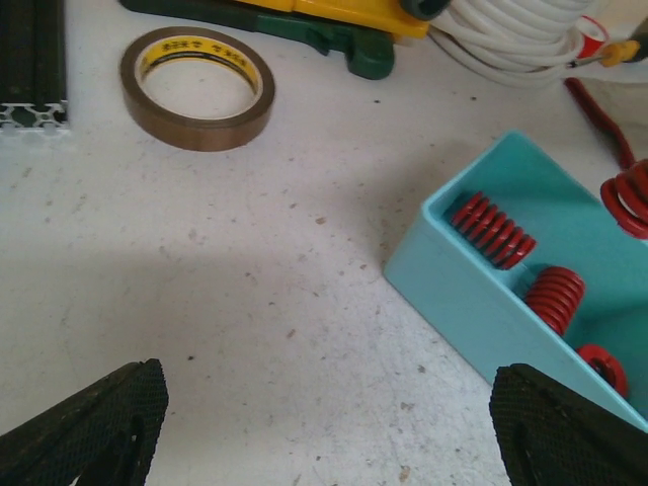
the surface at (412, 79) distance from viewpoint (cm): 35.7
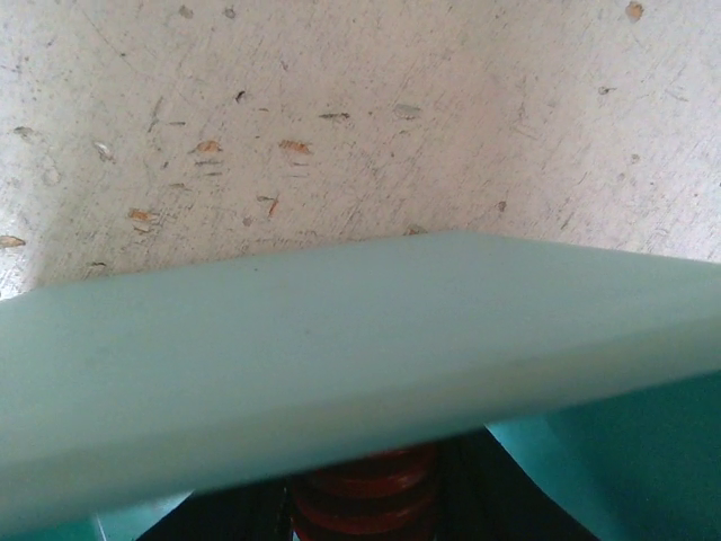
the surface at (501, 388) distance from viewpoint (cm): 3.7
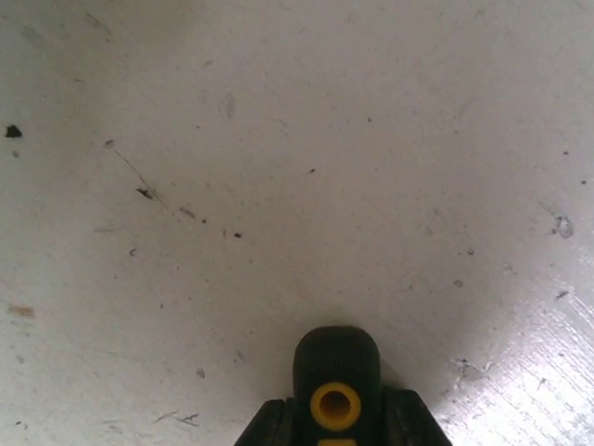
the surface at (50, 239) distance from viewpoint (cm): 9.6
